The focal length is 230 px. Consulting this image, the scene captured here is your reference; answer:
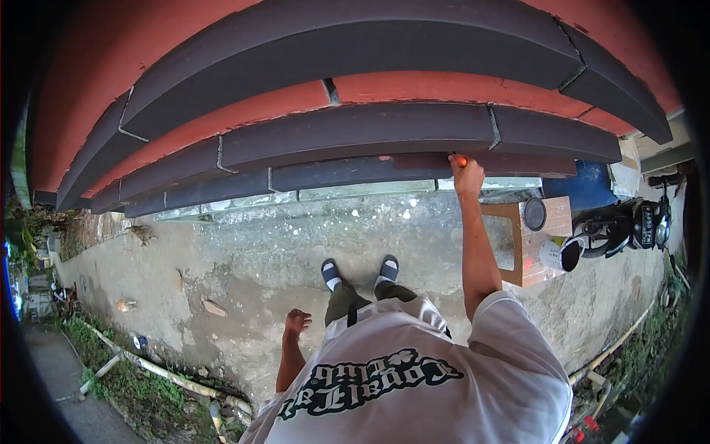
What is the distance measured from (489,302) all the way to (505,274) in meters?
1.02

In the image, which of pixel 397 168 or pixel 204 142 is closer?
pixel 204 142

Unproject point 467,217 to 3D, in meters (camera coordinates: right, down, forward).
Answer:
(0.255, -0.013, 0.475)

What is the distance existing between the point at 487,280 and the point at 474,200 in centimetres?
20.5

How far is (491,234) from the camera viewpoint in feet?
4.50

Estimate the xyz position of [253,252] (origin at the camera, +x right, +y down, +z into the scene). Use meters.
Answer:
(-0.762, 0.216, 1.576)

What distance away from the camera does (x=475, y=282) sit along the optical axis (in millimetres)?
391

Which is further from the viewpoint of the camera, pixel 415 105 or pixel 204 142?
pixel 204 142

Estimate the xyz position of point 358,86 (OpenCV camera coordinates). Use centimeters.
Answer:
(0.5, -24.0, 34.6)

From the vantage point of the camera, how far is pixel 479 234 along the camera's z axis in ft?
1.44

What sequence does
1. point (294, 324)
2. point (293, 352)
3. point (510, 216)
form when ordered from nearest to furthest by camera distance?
point (293, 352) < point (294, 324) < point (510, 216)

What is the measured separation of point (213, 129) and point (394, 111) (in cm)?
40.9

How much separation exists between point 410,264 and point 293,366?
1.12m

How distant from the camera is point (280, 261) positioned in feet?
5.09

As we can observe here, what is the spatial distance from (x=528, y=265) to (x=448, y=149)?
79.5 cm

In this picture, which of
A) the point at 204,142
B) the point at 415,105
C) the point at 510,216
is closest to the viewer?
the point at 415,105

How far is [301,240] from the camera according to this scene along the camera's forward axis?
60.33 inches

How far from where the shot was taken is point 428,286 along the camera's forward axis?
1.44 metres

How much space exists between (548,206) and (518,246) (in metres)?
0.30

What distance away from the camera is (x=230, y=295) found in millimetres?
1609

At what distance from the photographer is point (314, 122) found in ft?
1.39

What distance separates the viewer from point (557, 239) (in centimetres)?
82.6

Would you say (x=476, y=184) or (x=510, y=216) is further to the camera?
(x=510, y=216)
